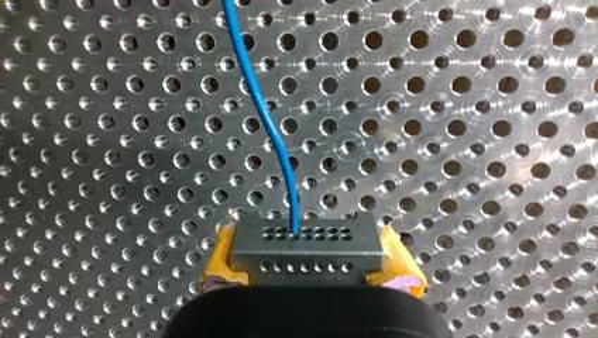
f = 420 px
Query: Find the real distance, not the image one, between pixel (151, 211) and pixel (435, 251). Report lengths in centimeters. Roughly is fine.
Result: About 16 centimeters
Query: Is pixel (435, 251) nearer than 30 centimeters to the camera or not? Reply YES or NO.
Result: YES
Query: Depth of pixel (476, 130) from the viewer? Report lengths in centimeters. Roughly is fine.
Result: About 20 centimeters
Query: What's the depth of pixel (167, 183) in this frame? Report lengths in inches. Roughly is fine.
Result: About 9 inches
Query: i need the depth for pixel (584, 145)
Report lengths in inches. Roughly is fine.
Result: About 8 inches
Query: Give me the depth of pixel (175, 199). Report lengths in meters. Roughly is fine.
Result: About 0.24 meters
